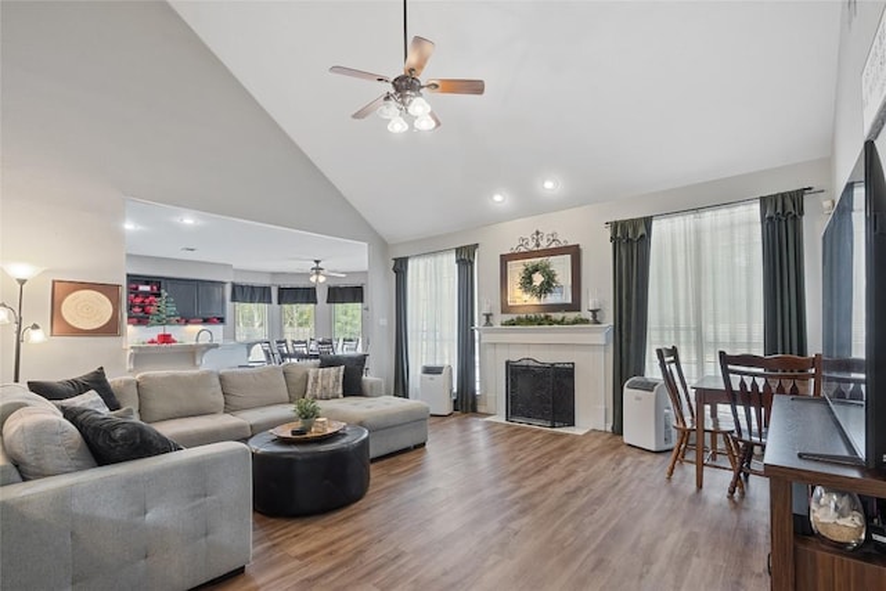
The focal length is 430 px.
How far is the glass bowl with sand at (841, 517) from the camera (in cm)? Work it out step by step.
Endpoints: (846, 492), (846, 548)
Actual size ≈ 15.3 cm
Size in pixels = 548 - 492 = 56 px
Depth = focal length × actual size / size in pixels = 430 × 15.3 / 56 = 117.5 cm
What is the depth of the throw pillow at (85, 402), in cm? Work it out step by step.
Endpoints: (53, 402), (108, 407)
Actual size ≈ 37.0 cm
Size in pixels = √((108 - 53)² + (407 - 402)²) = 55 px
Depth = focal length × actual size / size in pixels = 430 × 37.0 / 55 = 289.3 cm
